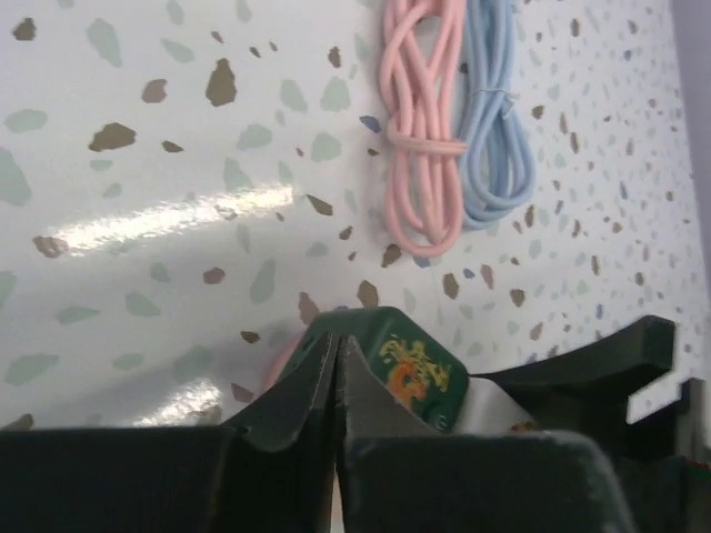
depth from camera for the point at 657,208 Answer: around 511 millimeters
Need the farther of the point at 308,182 and the point at 482,413 from the camera. Answer: the point at 308,182
Could you tell me how far apart the point at 181,78 and the point at 482,413 really are? Answer: around 204 millimeters
What's the depth of the point at 181,78 in this frame? Answer: around 202 millimeters
the depth at the point at 39,77? Answer: around 171 millimeters
From this vantage point, how far off is the point at 132,267? Answer: around 189 millimeters
I want to know how far the point at 89,348 is from the camera. Answer: around 178 millimeters
